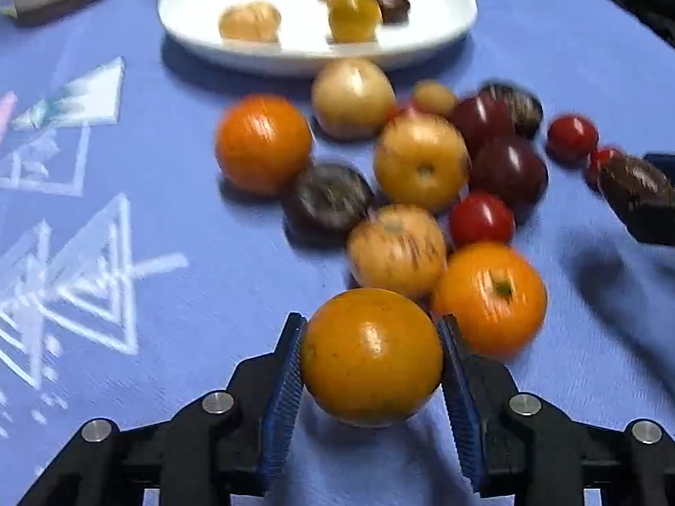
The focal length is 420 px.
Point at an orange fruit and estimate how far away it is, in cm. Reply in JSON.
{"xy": [372, 355], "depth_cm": 9.4}
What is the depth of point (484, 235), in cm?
17.0
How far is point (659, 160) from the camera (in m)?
0.16
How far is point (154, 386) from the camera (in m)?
0.14
